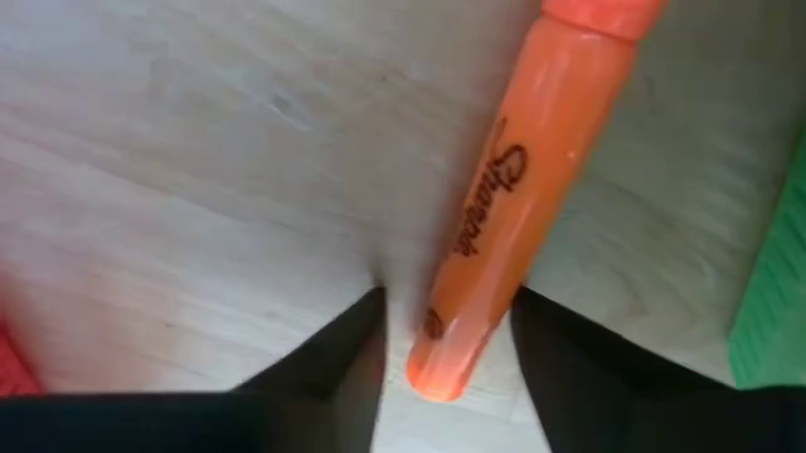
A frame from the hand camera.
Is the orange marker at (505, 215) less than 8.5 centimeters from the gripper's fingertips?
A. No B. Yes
B. Yes
